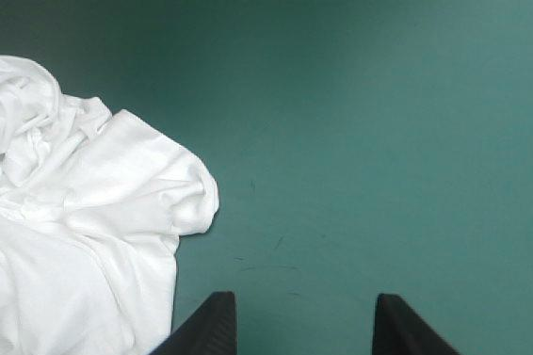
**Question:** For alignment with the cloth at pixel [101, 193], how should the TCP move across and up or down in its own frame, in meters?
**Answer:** Move the gripper 0.163m left and 0.053m down.

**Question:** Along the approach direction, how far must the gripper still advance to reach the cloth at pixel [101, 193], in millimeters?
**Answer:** About 254mm along the axis.

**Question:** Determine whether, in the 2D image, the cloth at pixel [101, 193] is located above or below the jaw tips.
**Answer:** The cloth at pixel [101, 193] appears above the jaw tips in the 2D image.

